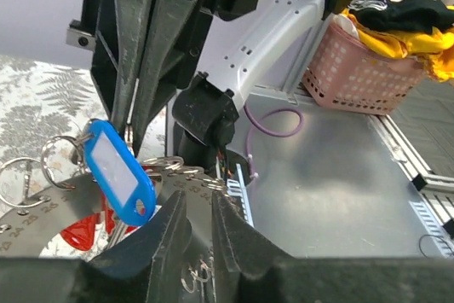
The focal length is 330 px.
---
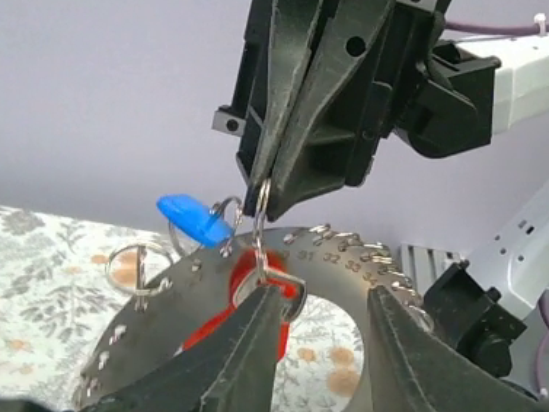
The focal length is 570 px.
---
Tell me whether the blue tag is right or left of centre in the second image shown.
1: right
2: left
2
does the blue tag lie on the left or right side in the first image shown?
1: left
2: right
1
